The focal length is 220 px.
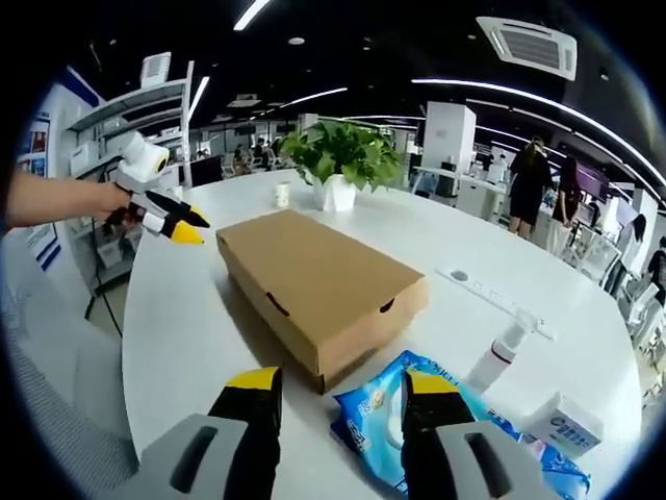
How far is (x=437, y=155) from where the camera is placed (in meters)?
4.558

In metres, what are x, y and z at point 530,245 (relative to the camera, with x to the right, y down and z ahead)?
(0.753, -0.090, 0.635)

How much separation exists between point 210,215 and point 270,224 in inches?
19.88

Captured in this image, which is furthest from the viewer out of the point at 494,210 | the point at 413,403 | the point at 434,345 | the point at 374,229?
the point at 494,210

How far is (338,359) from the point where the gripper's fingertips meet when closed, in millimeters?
62

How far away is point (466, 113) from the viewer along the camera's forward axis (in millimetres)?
3668

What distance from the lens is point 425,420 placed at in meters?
0.062

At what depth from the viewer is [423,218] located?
725mm

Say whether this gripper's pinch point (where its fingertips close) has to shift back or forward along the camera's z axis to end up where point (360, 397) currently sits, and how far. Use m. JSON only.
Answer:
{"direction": "forward", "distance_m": 0.036}

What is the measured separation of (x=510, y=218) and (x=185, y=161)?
3.548 meters

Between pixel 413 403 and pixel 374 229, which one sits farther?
pixel 374 229

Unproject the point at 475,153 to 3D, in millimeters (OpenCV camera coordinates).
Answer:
(3657, -3131, 4617)

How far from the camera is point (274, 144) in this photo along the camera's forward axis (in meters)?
5.280

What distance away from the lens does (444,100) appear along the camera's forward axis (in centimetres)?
381.8

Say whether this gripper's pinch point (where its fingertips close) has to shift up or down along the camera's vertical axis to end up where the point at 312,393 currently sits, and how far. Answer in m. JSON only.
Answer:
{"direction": "down", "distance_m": 0.078}

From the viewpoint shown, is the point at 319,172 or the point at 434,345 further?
the point at 319,172

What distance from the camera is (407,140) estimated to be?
17.135ft

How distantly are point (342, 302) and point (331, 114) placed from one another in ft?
22.408

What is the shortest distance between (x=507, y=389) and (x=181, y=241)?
0.482m

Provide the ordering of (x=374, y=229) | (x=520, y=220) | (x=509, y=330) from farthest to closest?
(x=520, y=220) > (x=374, y=229) > (x=509, y=330)

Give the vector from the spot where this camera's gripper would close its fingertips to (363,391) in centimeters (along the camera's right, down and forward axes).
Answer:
(0.8, 5.1, 4.1)

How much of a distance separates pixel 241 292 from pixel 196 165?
2.593 m

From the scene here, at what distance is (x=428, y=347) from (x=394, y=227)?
424mm

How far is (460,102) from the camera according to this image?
12.045ft

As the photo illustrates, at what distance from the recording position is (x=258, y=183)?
1.154 meters

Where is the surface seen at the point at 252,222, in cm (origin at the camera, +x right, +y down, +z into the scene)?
(-15.6, -8.0, 35.8)
